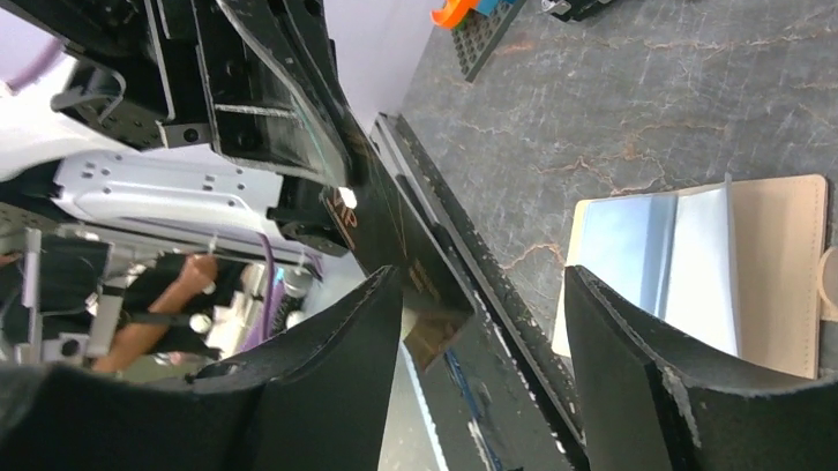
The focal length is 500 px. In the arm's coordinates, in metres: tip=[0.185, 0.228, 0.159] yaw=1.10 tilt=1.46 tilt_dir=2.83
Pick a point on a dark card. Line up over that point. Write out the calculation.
Dark card: pixel (398, 240)
Where the gripper would land: (753, 343)
Gap right in the image ≈ -0.030 m
Gap up in the image ≈ 0.019 m
Image right, in the arm's axes = (cos(yaw), sin(yaw)) = (cos(1.10), sin(1.10)) = (0.454, 0.891)
Image up, in the arm's axes = (-sin(yaw), cos(yaw)) = (-0.891, 0.454)
Move = gap right × image right + gap up × image up = -0.030 × (0.454, 0.891) + 0.019 × (-0.891, 0.454) = (-0.031, -0.018) m
Target = tip + move = (0.185, 0.228) + (-0.031, -0.018) = (0.154, 0.210) m
Length of the move = √((-0.031)² + (-0.018)²) = 0.036 m
Already lined up (within 0.02 m)? 0.036 ≥ 0.02, so no
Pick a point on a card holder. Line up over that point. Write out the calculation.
Card holder: pixel (776, 266)
Where the gripper would land: (753, 343)
Gap right in the image ≈ 0.019 m
Gap up in the image ≈ 0.031 m
Image right, in the arm's axes = (cos(yaw), sin(yaw)) = (cos(1.10), sin(1.10)) = (0.454, 0.891)
Image up, in the arm's axes = (-sin(yaw), cos(yaw)) = (-0.891, 0.454)
Move = gap right × image right + gap up × image up = 0.019 × (0.454, 0.891) + 0.031 × (-0.891, 0.454) = (-0.019, 0.031) m
Target = tip + move = (0.185, 0.228) + (-0.019, 0.031) = (0.166, 0.259) m
Length of the move = √((-0.019)² + 0.031²) = 0.036 m
Already lined up (within 0.02 m)? 0.036 ≥ 0.02, so no
